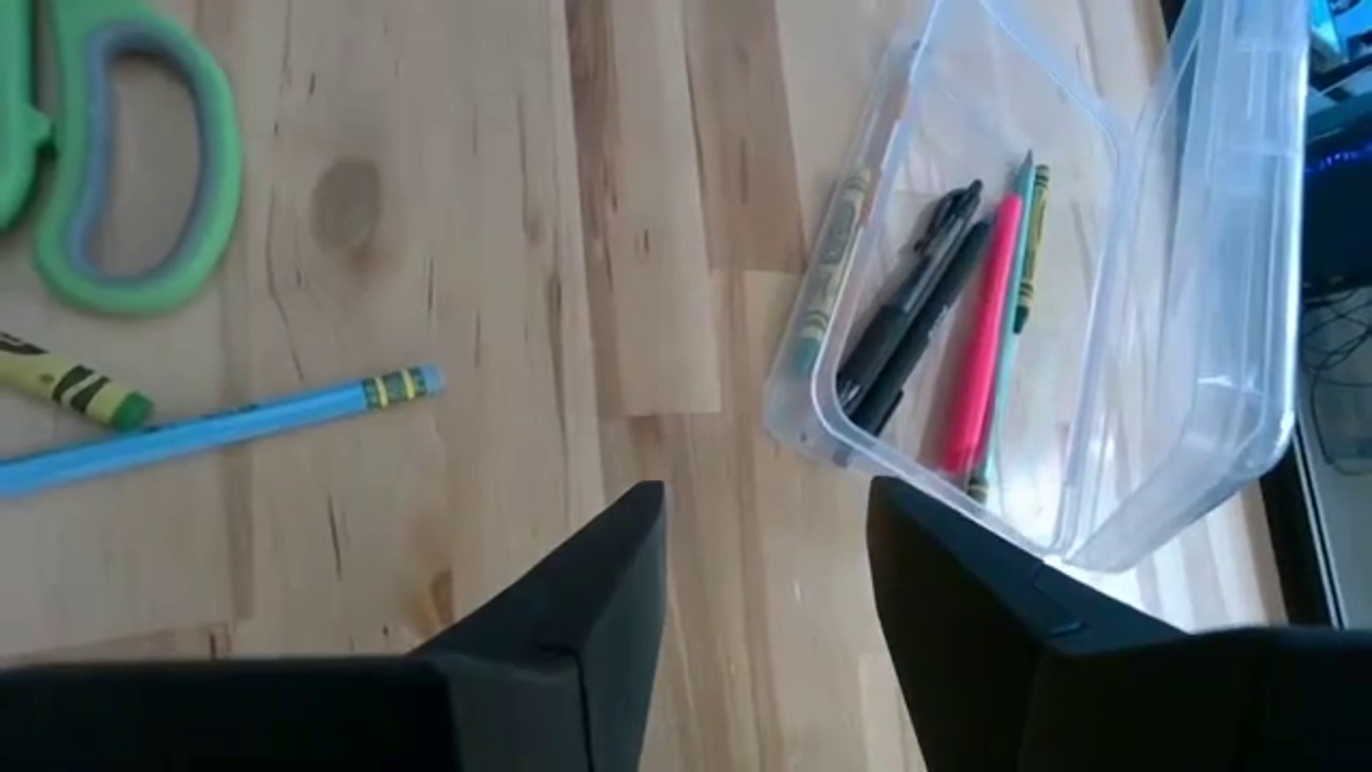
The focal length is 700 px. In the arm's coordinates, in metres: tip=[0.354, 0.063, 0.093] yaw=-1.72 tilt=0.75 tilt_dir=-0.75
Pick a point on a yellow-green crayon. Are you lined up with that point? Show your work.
Yellow-green crayon: pixel (65, 382)
Spot straight below the gripper: (568, 527)
Offset right in the image ~ -0.113 m
Offset up in the image ~ 0.026 m
Image right, in the arm's axes = (cos(yaw), sin(yaw)) = (cos(-1.72), sin(-1.72)) = (-0.149, -0.989)
Image up, in the arm's axes = (-sin(yaw), cos(yaw)) = (0.989, -0.149)
Move = offset right * image right + offset up * image up = -0.113 * (-0.149, -0.989) + 0.026 * (0.989, -0.149) = (0.043, 0.108) m
Target = tip + move = (0.354, 0.063) + (0.043, 0.108) = (0.397, 0.171) m
Length of the move = sqrt(0.043**2 + 0.108**2) = 0.116 m
Lined up (within 0.02 m)? 0.116 >= 0.02, so no
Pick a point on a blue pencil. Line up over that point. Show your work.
Blue pencil: pixel (226, 425)
Spot straight below the gripper: (568, 527)
Offset right in the image ~ -0.084 m
Offset up in the image ~ 0.020 m
Image right, in the arm's axes = (cos(yaw), sin(yaw)) = (cos(-1.72), sin(-1.72)) = (-0.149, -0.989)
Image up, in the arm's axes = (-sin(yaw), cos(yaw)) = (0.989, -0.149)
Move = offset right * image right + offset up * image up = -0.084 * (-0.149, -0.989) + 0.020 * (0.989, -0.149) = (0.032, 0.080) m
Target = tip + move = (0.354, 0.063) + (0.032, 0.080) = (0.386, 0.143) m
Length of the move = sqrt(0.032**2 + 0.080**2) = 0.086 m
Lined up already (within 0.02 m)? 0.086 >= 0.02, so no
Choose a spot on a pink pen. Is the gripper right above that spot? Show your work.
Pink pen: pixel (987, 331)
Spot straight below the gripper: (568, 527)
Offset right in the image ~ 0.173 m
Offset up in the image ~ 0.084 m
Image right, in the arm's axes = (cos(yaw), sin(yaw)) = (cos(-1.72), sin(-1.72)) = (-0.149, -0.989)
Image up, in the arm's axes = (-sin(yaw), cos(yaw)) = (0.989, -0.149)
Move = offset right * image right + offset up * image up = 0.173 * (-0.149, -0.989) + 0.084 * (0.989, -0.149) = (0.057, -0.184) m
Target = tip + move = (0.354, 0.063) + (0.057, -0.184) = (0.411, -0.121) m
Length of the move = sqrt(0.057**2 + (-0.184)**2) = 0.193 m
Lined up (within 0.02 m)? 0.193 >= 0.02, so no
